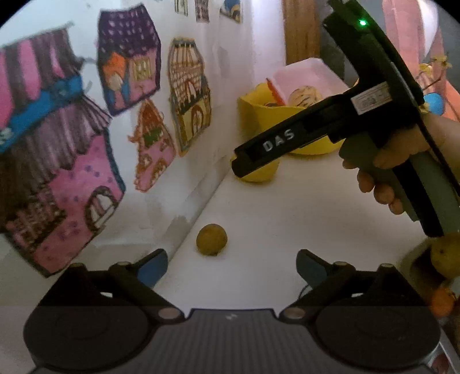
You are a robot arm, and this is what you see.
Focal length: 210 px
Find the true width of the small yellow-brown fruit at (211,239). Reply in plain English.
The physical width of the small yellow-brown fruit at (211,239) comes out to 3.1cm.
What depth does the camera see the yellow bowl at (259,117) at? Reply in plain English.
The yellow bowl at (259,117) has a depth from the camera of 31.6cm.
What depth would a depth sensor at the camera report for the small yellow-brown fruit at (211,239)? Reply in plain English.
In camera coordinates, the small yellow-brown fruit at (211,239) has a depth of 18.5cm.
